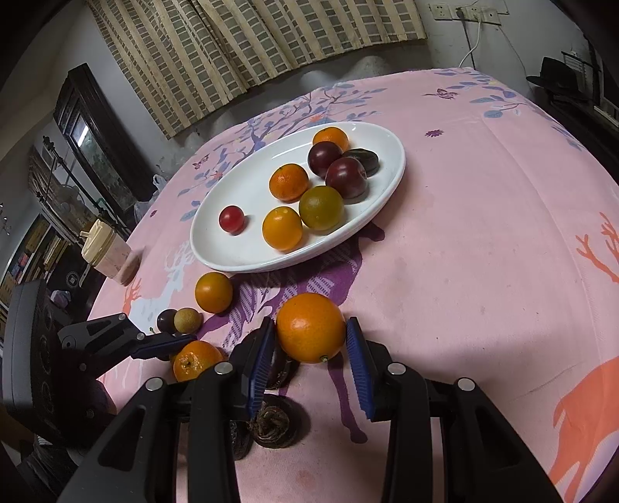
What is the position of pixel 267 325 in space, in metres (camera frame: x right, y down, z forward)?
(-0.022, 0.031, 0.114)

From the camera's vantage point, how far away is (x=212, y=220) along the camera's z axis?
286 mm

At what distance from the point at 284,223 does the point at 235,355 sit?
0.118 meters

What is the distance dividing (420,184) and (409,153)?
0.065 metres

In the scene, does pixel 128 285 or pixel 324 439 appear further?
pixel 128 285

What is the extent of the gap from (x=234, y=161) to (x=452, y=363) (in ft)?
1.606

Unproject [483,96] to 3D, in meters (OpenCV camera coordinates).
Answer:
(0.296, -0.289, 0.250)

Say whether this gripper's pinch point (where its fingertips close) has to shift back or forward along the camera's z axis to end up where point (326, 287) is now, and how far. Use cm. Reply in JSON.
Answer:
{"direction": "forward", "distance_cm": 4.9}

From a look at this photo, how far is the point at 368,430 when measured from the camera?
107 millimetres

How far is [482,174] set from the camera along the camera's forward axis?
0.566 ft

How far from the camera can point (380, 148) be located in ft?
0.781

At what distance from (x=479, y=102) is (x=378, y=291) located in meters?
0.367

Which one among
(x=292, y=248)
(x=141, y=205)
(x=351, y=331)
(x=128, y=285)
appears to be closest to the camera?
(x=351, y=331)

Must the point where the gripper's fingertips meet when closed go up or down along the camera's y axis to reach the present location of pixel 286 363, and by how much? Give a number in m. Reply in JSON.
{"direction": "down", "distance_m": 0.026}

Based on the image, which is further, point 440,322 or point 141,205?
point 141,205

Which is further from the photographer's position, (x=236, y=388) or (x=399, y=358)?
(x=399, y=358)

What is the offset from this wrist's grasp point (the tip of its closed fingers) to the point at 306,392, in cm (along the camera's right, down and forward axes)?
(-0.4, 4.6, 0.8)

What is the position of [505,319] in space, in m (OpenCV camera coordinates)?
(0.116, 0.033, 0.105)

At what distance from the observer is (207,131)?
1.123 meters

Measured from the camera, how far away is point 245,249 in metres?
0.239

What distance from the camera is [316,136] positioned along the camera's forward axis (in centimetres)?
27.0

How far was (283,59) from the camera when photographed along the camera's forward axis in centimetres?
69.8

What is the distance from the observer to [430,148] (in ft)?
0.746

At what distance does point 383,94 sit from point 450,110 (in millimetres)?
189

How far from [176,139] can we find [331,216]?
59.43 inches

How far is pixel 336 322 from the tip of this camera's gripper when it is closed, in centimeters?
1.8

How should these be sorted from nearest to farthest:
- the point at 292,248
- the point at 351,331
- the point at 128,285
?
the point at 351,331
the point at 292,248
the point at 128,285
